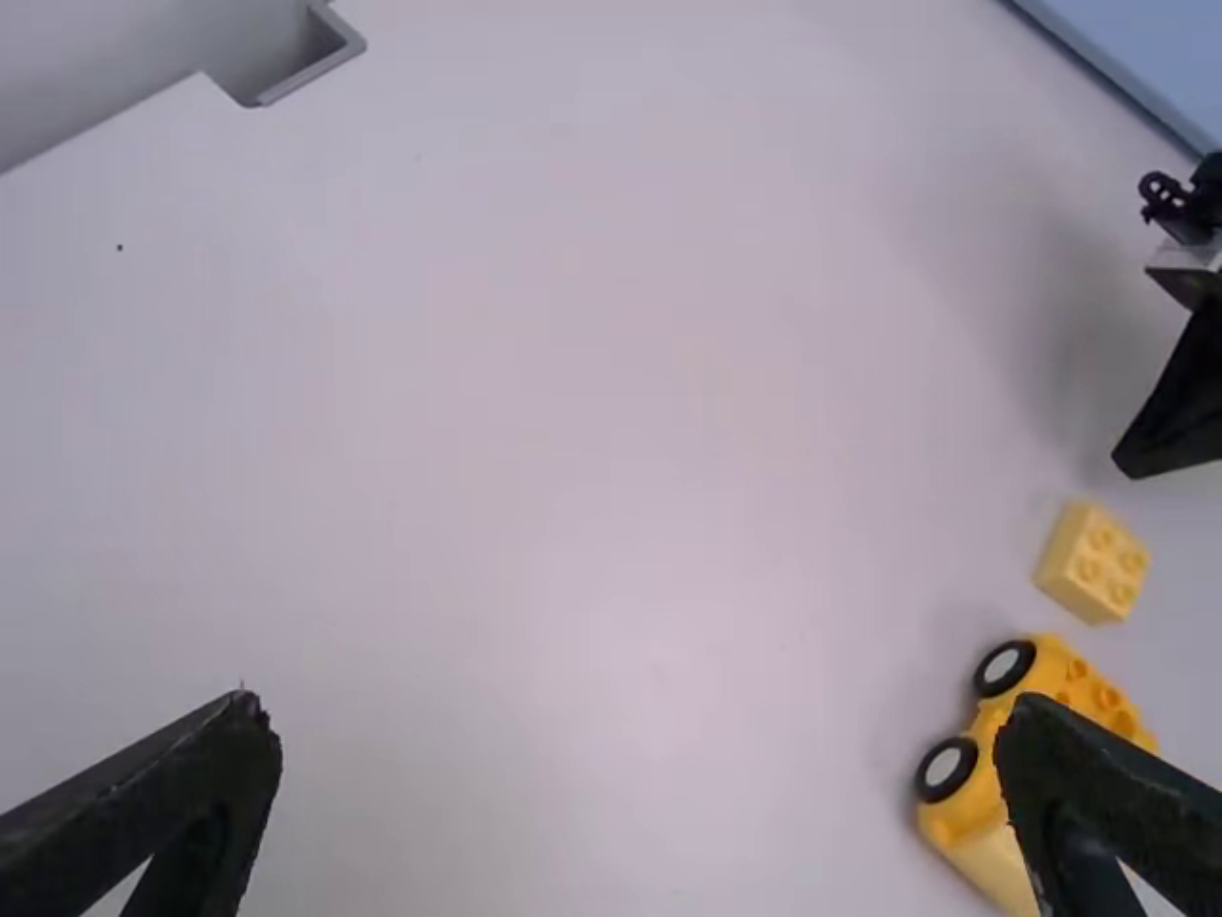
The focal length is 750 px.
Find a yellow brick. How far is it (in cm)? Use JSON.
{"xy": [1093, 568], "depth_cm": 30.7}
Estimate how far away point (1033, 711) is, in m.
0.088
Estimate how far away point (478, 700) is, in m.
0.259
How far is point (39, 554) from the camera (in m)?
0.245
